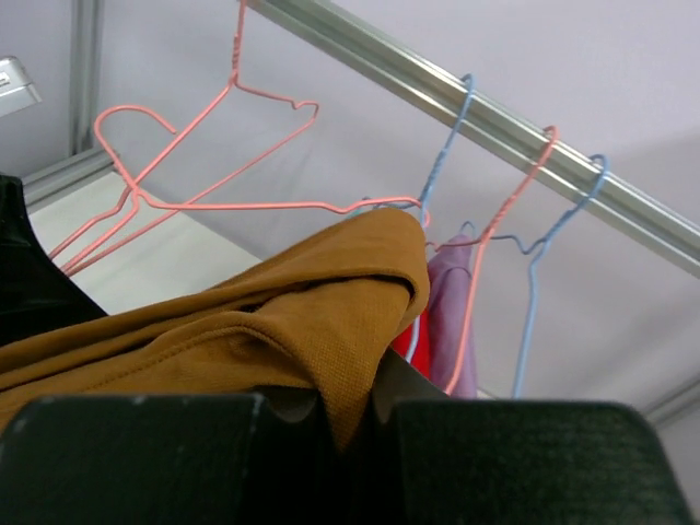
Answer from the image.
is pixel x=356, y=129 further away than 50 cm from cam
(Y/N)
Y
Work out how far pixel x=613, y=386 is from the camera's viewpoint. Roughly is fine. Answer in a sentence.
I'd say 79 cm.
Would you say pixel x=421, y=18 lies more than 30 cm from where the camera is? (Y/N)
Y
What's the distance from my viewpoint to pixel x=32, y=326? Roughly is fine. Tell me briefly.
Estimated at 27 cm.
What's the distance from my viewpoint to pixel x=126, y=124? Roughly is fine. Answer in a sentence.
I'd say 80 cm.
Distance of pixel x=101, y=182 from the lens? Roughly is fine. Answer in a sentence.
That's 81 cm.
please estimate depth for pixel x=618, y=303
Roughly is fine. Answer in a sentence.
It's roughly 70 cm from the lens.
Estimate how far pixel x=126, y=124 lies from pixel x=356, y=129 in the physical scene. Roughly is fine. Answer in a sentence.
It comes to 46 cm.
